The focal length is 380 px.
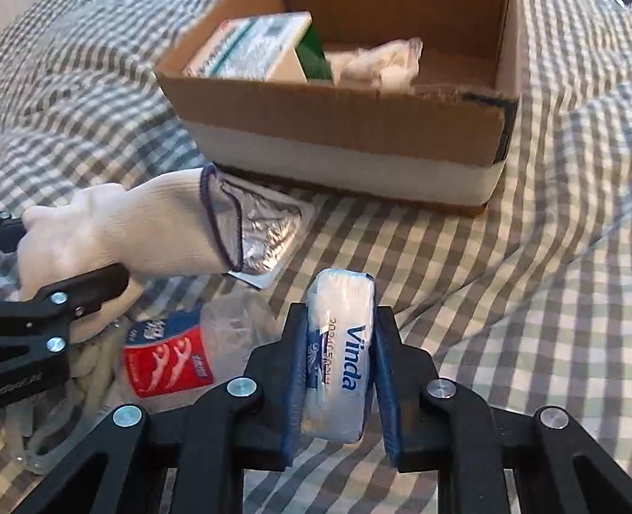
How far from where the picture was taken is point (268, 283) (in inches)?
9.34

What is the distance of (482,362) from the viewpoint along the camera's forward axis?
16.6 centimetres

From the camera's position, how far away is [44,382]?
10.8 cm

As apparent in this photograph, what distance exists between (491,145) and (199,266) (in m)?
0.155

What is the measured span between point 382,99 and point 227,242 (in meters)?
0.100

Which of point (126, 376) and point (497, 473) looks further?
point (126, 376)

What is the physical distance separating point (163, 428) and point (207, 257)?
11.7 centimetres

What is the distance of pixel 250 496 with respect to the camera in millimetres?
160

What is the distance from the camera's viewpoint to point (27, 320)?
11.5cm

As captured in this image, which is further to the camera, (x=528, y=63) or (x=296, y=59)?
(x=528, y=63)

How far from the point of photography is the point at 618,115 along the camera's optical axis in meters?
0.242

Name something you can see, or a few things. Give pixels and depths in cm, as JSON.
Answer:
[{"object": "blue Vinda tissue pack", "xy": [341, 352], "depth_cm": 10.3}, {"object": "green-and-white carton", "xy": [255, 47], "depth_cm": 21.1}, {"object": "open cardboard box", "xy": [353, 139], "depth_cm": 19.2}, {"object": "silver foil blister sheet", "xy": [261, 224], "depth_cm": 25.2}]

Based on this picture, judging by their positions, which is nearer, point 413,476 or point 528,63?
point 413,476

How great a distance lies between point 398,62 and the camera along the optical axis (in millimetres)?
246

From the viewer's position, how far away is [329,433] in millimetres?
101

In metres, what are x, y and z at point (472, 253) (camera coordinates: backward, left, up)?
(-0.220, -0.097, 0.001)

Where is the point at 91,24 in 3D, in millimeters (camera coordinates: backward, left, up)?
(-342, 287, 277)

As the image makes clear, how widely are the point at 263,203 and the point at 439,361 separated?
0.157 meters
